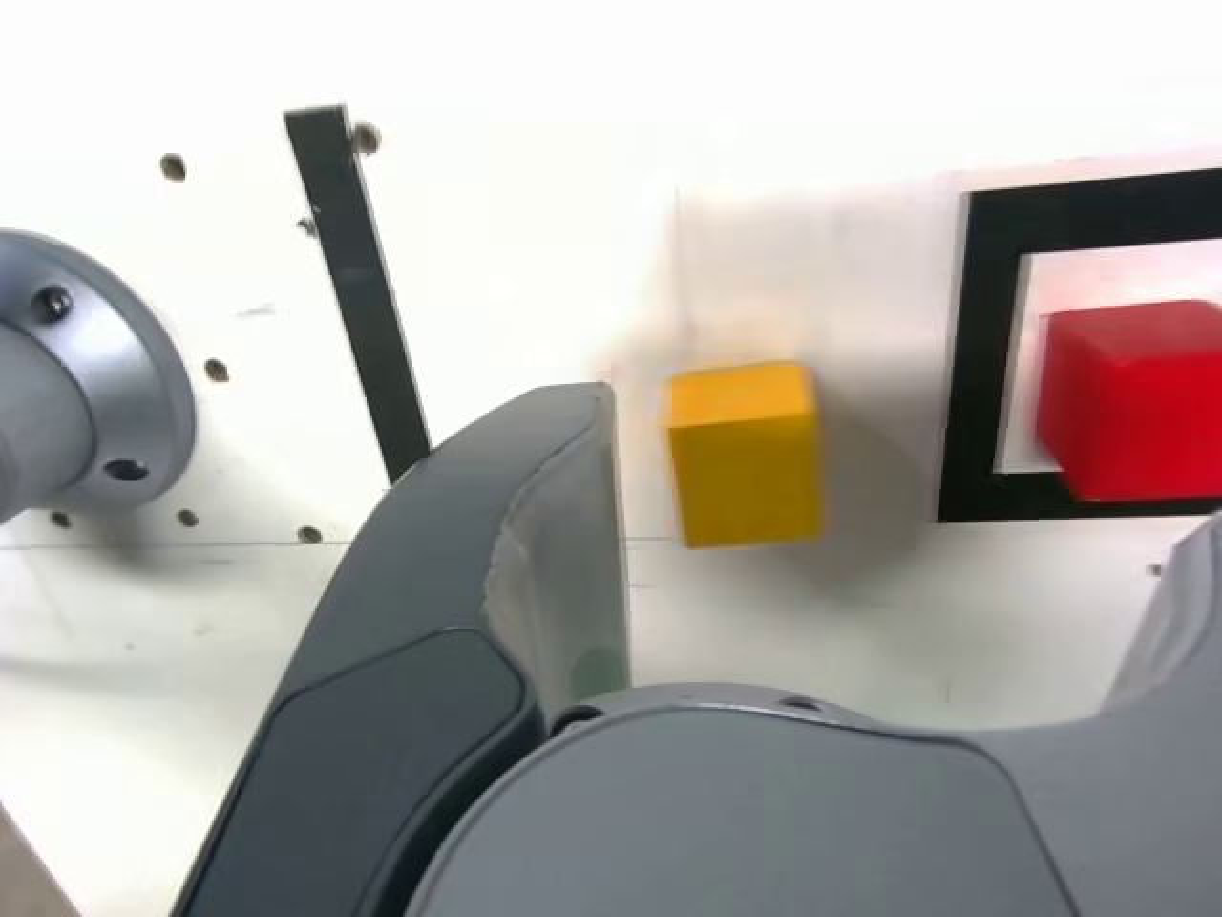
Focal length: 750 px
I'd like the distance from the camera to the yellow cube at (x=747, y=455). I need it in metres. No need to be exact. 0.20 m from the camera.
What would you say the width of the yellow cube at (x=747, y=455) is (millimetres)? About 41 mm, judging by the image.
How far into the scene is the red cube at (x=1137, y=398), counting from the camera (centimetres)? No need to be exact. Somewhere near 18 cm.
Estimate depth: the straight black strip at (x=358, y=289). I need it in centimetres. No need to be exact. Maybe 24 cm.
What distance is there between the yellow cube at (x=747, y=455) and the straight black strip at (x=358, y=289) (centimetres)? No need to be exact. approx 13 cm
